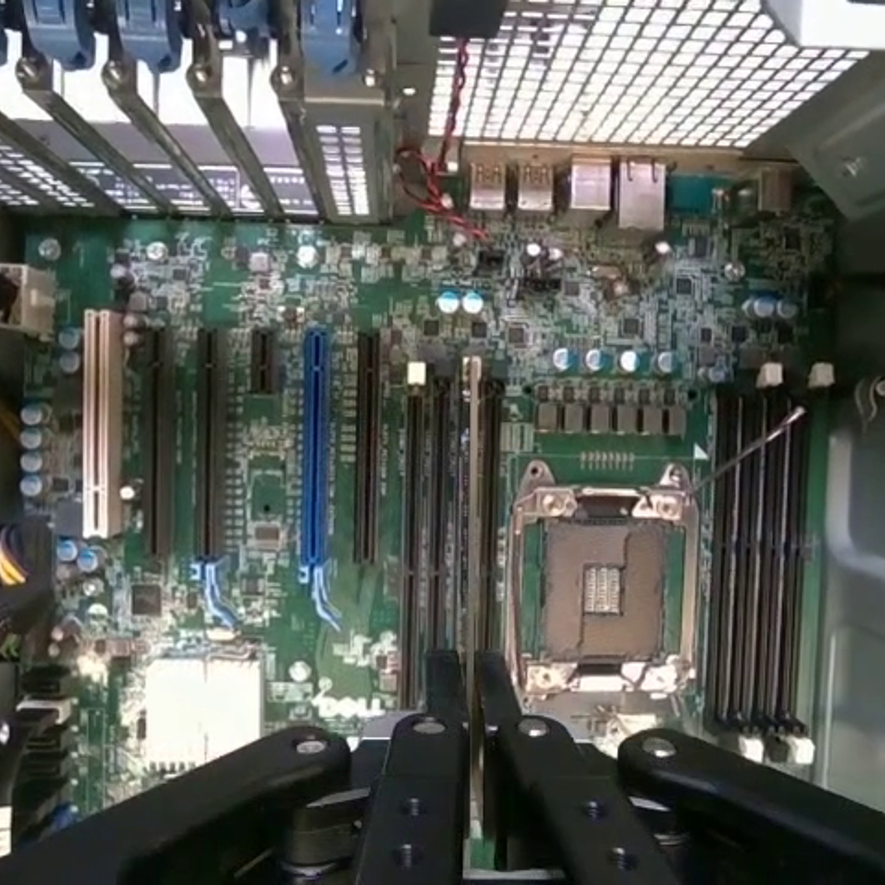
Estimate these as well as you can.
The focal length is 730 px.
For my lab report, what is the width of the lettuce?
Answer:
not visible
